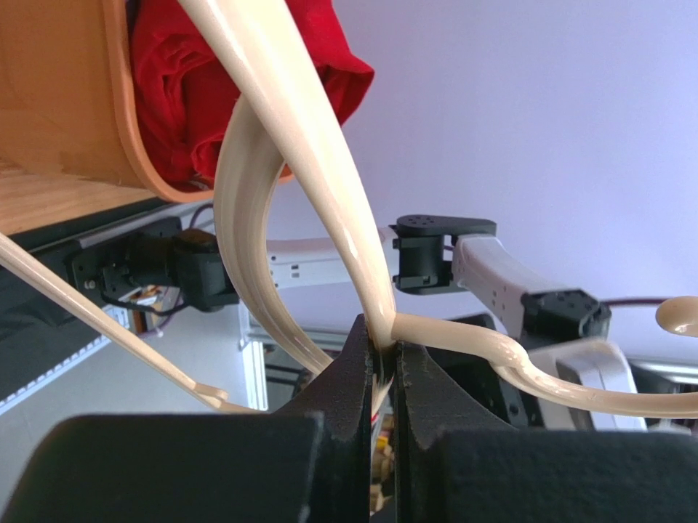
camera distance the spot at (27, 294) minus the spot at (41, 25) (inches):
4.1
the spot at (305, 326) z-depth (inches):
36.7
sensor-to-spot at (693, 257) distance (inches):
28.4
